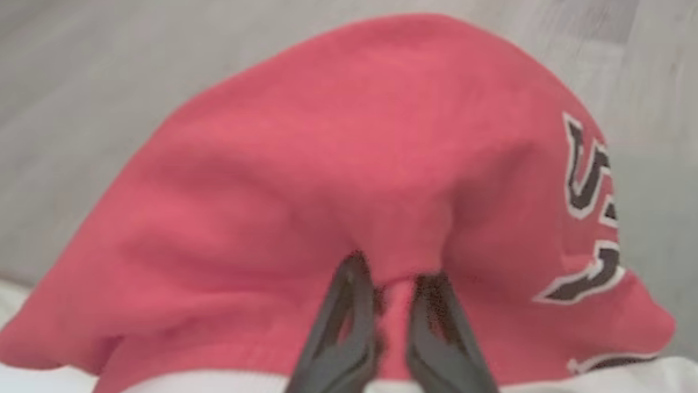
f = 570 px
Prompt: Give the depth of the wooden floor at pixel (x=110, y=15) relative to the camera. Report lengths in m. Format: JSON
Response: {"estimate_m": 1.253}

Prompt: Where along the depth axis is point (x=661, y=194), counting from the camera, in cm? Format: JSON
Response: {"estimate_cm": 25.9}

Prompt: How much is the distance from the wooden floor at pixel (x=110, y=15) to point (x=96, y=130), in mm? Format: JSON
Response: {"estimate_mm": 399}

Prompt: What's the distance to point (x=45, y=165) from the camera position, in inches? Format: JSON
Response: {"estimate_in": 36.3}

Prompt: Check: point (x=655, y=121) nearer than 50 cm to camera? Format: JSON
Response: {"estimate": false}

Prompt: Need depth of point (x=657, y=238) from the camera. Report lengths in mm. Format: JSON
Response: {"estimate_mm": 239}

